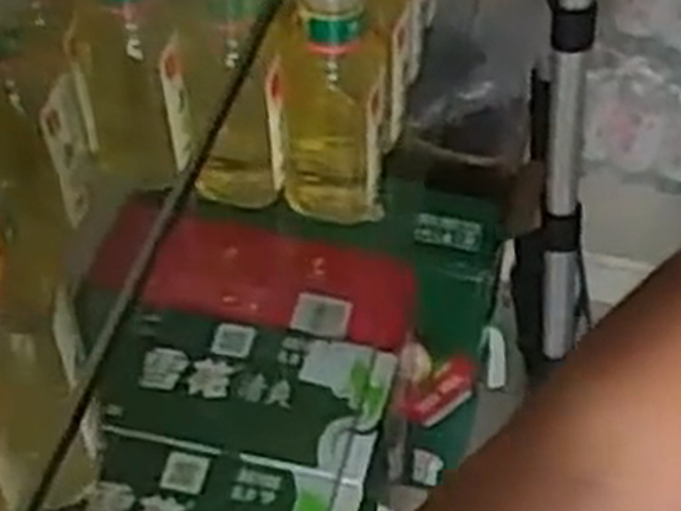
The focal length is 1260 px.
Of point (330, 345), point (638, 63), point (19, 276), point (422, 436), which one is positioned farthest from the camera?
point (638, 63)

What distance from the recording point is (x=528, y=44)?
3.747 ft

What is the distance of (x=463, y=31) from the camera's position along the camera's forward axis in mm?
1125

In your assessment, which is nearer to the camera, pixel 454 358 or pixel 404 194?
pixel 404 194

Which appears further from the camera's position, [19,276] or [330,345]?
[330,345]

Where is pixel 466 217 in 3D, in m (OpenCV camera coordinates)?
(0.112, -0.034, 1.112)

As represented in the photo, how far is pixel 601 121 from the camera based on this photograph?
1.613 m

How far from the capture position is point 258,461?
97.8cm

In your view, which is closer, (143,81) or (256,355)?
(143,81)

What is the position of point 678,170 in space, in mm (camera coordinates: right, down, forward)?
(453, -113, 1652)

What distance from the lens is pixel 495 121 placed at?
1.109 meters

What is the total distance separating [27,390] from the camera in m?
0.749

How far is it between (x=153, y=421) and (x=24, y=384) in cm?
25.5

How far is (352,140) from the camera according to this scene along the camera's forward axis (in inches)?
34.49

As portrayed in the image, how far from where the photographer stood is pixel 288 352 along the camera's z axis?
1038 millimetres

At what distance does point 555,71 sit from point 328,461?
0.423 meters

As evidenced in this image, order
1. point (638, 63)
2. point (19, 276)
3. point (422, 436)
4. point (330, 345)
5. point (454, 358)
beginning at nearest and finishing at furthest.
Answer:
point (19, 276)
point (330, 345)
point (454, 358)
point (422, 436)
point (638, 63)

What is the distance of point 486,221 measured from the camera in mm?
1116

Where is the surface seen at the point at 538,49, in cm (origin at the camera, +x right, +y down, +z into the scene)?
(18.2, -19.0, 114.0)

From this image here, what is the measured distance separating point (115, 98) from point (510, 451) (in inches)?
23.22

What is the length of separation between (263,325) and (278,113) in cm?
27.6

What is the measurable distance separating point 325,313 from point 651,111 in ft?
2.313

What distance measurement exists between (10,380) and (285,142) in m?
0.238
